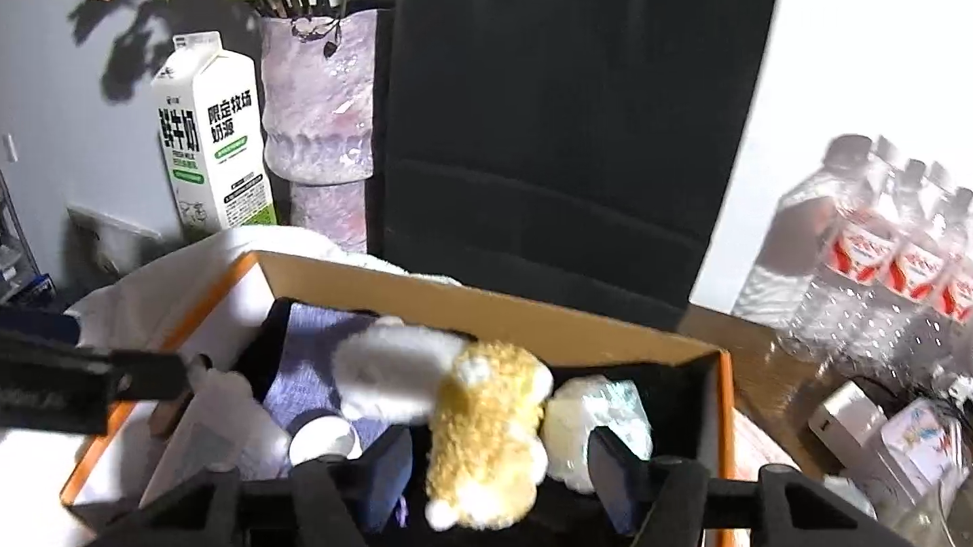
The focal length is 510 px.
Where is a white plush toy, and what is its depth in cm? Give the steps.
Location: (398, 364)
Edge pixels: (379, 422), (407, 325)
Size in the image = √((407 − 379)² + (422 − 325)²) = 101 px
Real size ≈ 5.4 cm
Distance from the camera = focal length × real size / size in the image = 510 × 5.4 / 101 = 27.3 cm
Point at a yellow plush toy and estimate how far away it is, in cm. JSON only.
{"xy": [486, 412], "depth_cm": 23.9}
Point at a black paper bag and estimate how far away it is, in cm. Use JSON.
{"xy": [567, 113], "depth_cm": 31.0}
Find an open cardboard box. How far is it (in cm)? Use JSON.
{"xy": [635, 334], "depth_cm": 28.4}
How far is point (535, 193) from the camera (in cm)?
35.1
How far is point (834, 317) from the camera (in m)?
0.423
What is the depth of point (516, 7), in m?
0.282
